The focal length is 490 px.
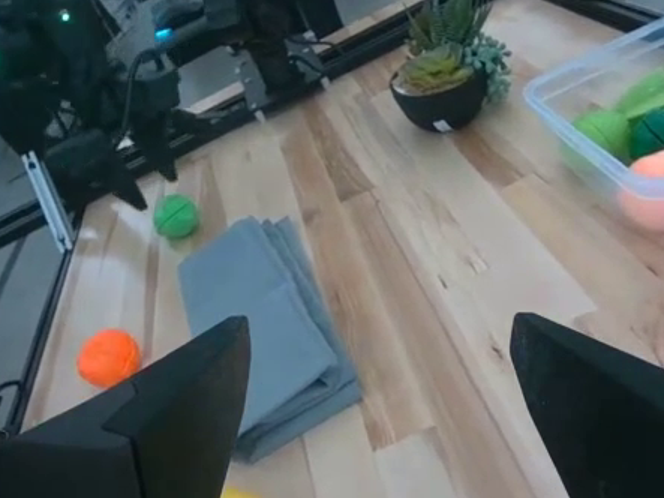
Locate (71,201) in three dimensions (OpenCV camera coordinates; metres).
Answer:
(-0.393, -0.071, 0.732)

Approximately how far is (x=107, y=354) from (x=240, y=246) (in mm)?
154

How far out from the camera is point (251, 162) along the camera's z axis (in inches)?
25.50

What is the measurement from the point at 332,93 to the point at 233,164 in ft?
0.574

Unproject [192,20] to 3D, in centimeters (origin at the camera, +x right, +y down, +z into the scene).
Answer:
(-29.9, -49.0, 104.0)

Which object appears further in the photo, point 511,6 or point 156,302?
point 511,6

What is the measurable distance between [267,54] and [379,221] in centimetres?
36.3

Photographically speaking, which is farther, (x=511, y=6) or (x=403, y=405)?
(x=511, y=6)

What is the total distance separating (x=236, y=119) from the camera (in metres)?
0.732

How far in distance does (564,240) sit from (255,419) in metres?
0.263

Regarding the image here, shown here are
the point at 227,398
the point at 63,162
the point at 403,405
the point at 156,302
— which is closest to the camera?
the point at 227,398

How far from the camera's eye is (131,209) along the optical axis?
68.7cm

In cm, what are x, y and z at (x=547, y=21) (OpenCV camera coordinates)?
(27.1, -28.5, 60.3)

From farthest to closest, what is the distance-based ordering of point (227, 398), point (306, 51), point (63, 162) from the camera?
point (306, 51) > point (63, 162) > point (227, 398)

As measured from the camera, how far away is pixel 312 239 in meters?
0.488

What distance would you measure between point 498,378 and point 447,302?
0.075 meters

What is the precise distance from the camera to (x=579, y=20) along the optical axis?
57.8cm

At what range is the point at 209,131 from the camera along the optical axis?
2.406ft

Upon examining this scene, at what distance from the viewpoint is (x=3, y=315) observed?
7.842ft

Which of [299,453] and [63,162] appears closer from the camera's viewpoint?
[299,453]

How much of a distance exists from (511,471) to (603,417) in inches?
9.16

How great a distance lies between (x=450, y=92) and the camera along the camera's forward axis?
47.5cm

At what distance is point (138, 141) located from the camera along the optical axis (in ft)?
1.873
